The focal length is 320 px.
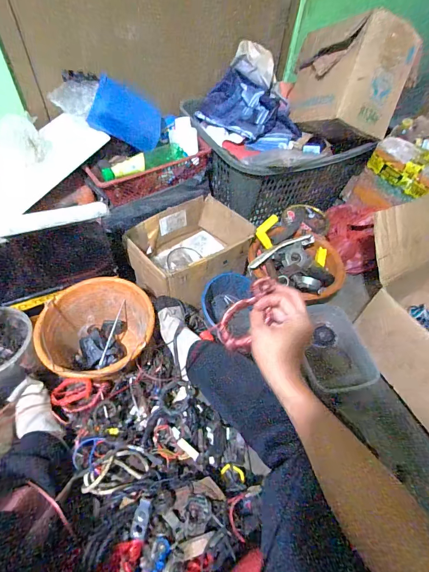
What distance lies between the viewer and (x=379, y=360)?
80.2cm

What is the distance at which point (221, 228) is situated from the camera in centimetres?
94.7

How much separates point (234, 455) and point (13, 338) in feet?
1.839

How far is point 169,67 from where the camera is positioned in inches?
37.10

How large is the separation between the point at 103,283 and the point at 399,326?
2.365 ft

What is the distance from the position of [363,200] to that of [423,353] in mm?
582

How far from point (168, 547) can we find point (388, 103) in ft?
3.909

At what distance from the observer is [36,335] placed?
0.685m

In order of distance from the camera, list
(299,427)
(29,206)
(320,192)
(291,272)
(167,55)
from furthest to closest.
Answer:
(320,192), (167,55), (291,272), (29,206), (299,427)

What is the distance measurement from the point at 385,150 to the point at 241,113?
0.461 m

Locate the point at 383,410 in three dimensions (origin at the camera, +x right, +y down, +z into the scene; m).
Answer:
(0.437, 0.321, 0.815)

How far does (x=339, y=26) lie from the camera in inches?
33.08

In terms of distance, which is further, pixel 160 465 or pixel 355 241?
pixel 355 241

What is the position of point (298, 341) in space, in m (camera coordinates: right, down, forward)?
(0.111, 0.074, 0.418)

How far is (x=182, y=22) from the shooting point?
882 mm

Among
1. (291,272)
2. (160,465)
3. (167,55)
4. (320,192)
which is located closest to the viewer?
(160,465)

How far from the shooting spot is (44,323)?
0.699 meters

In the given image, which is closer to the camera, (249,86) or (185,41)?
(185,41)

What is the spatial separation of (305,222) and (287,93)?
461mm

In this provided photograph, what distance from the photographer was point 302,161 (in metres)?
0.852

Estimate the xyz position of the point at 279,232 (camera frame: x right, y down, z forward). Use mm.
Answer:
(185, -152, 896)

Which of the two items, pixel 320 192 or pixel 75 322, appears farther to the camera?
pixel 320 192

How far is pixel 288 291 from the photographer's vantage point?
0.447m
